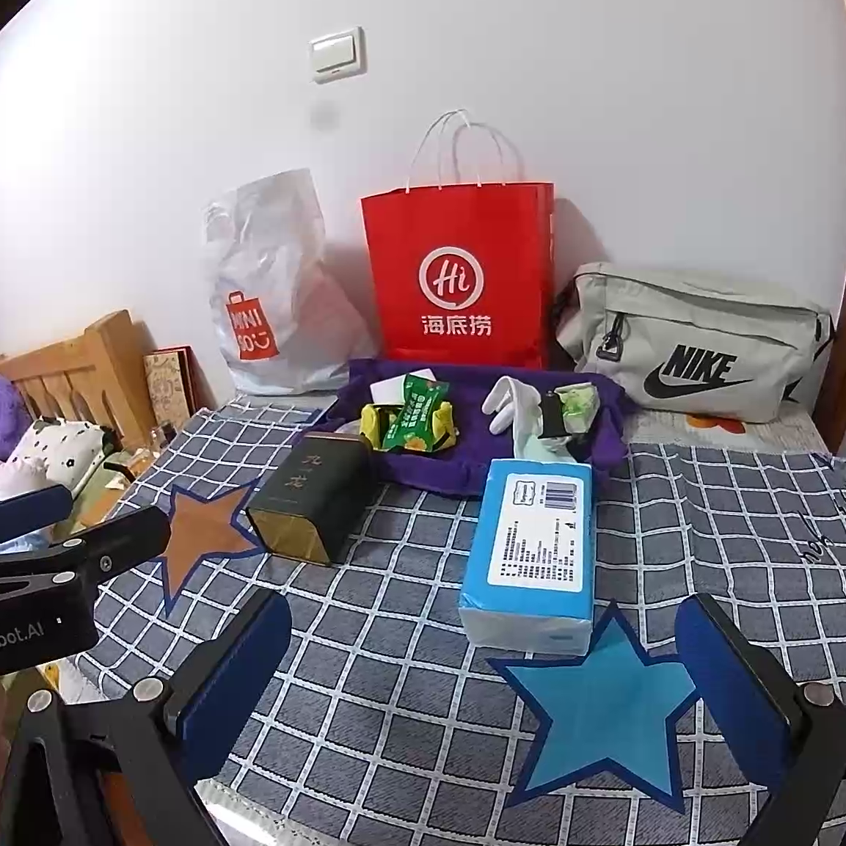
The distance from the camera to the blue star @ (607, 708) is 265 millimetres.
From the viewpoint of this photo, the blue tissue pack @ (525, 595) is 285 millimetres away.
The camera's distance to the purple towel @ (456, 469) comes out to 425 millimetres.
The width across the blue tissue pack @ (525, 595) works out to 87 millimetres.
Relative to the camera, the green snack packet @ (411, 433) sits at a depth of 474 millimetres.
